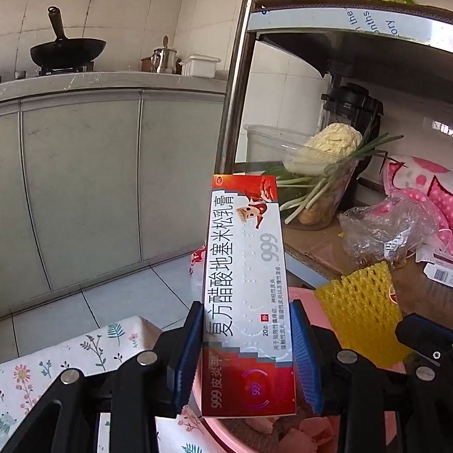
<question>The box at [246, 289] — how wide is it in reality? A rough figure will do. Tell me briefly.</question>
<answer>roughly 0.04 m</answer>
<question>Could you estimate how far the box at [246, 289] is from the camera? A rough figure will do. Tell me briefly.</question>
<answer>Estimated at 0.12 m.</answer>
